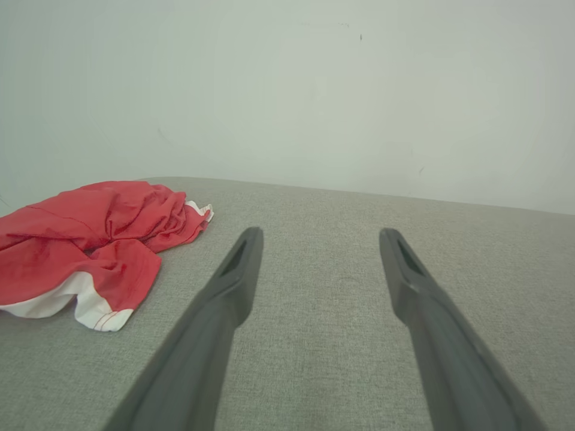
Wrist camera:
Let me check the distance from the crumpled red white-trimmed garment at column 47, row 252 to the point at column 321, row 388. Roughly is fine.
About 257 mm apart.
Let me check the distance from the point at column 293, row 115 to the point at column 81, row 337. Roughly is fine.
About 526 mm apart.
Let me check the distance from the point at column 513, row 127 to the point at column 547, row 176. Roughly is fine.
About 165 mm apart.
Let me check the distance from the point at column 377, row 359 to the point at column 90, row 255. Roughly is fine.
About 264 mm apart.
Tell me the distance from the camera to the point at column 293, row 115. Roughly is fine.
The depth is 616 mm.
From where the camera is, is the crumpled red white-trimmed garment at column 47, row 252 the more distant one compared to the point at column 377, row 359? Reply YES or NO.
YES
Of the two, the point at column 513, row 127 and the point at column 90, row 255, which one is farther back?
I'd go with the point at column 513, row 127.
